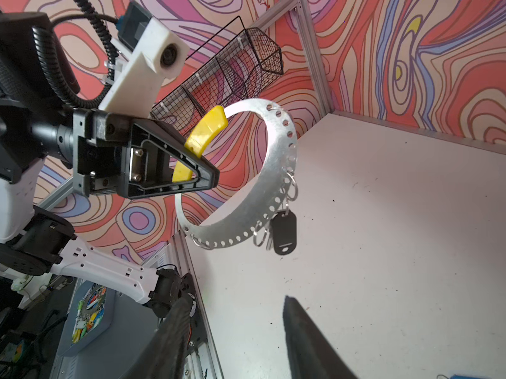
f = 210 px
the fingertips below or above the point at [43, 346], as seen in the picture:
above
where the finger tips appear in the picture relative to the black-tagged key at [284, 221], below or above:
below
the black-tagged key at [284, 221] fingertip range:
0.09 m
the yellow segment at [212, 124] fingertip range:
0.13 m
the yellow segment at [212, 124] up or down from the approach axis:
up
